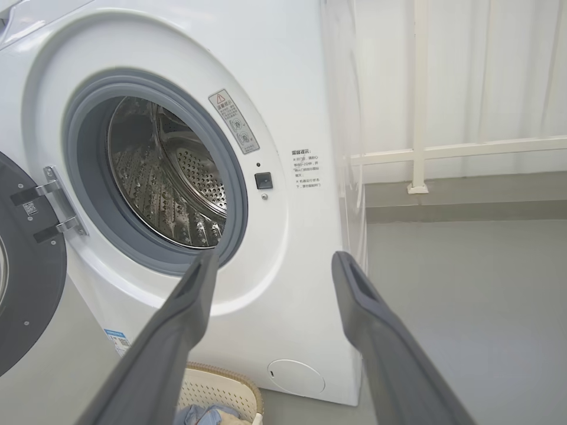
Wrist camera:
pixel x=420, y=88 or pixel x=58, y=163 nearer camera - Pixel x=58, y=163.
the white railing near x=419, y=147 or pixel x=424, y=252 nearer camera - Pixel x=424, y=252.
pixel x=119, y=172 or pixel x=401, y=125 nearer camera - Pixel x=119, y=172.
